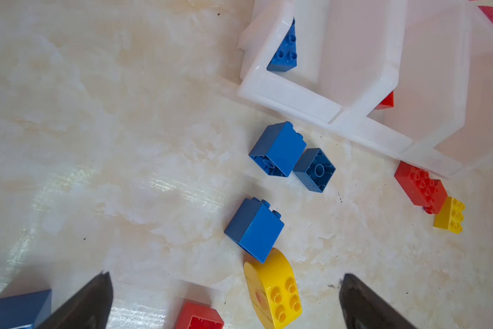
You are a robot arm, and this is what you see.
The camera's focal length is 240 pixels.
Cropping in from just one edge, from which edge, top or bottom, would the blue brick at (278, 149) survive longer than the blue block at (254, 227)?
Bottom.
Which way should the gripper move sideways to back away from the blue brick at (278, 149), right or left, from the camera's view?
Left.
